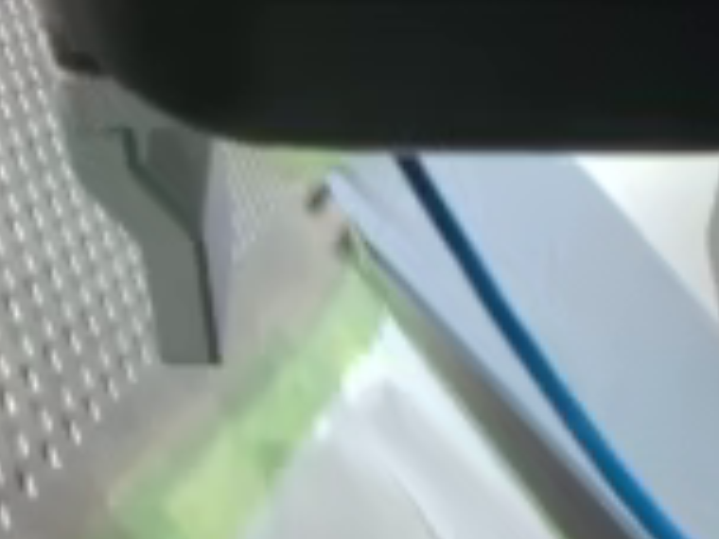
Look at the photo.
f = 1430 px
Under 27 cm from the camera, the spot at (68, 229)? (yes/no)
No.
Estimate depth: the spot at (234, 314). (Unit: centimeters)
About 61.3 cm from the camera.
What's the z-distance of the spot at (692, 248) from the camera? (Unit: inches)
Close to 59.1 in.
